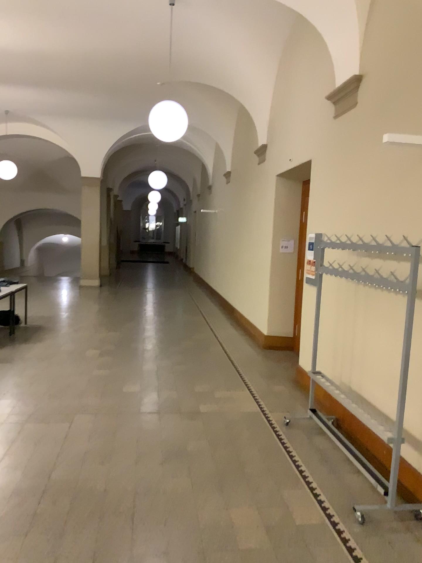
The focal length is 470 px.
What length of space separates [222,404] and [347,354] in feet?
4.42

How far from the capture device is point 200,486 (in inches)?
128

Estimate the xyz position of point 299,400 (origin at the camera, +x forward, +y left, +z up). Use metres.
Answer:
(4.96, -0.94, -1.33)

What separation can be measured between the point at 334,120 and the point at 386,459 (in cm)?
323

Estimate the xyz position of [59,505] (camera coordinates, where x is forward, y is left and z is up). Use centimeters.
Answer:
(293, 95, -145)

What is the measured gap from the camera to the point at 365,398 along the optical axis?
386 cm

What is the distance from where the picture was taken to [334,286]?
437cm

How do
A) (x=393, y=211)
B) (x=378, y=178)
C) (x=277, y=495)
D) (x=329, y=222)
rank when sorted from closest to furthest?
(x=277, y=495) → (x=393, y=211) → (x=378, y=178) → (x=329, y=222)

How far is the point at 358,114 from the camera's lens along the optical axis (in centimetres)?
425

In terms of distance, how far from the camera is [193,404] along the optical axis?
185 inches

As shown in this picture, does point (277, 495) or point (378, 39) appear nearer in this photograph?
point (277, 495)

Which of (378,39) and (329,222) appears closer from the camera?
(378,39)

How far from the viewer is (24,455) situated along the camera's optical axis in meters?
3.54

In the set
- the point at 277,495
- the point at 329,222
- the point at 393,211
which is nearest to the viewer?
the point at 277,495

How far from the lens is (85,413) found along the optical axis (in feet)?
14.4

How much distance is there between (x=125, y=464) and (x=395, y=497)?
1.90m

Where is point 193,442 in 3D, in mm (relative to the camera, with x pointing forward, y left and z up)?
(3914, 140, -1399)

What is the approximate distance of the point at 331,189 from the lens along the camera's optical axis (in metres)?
4.82

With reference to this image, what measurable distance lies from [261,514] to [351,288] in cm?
215

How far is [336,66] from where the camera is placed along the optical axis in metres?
4.52

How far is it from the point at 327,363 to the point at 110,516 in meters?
2.47

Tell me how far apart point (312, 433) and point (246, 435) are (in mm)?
607

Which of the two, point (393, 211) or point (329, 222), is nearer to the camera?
point (393, 211)
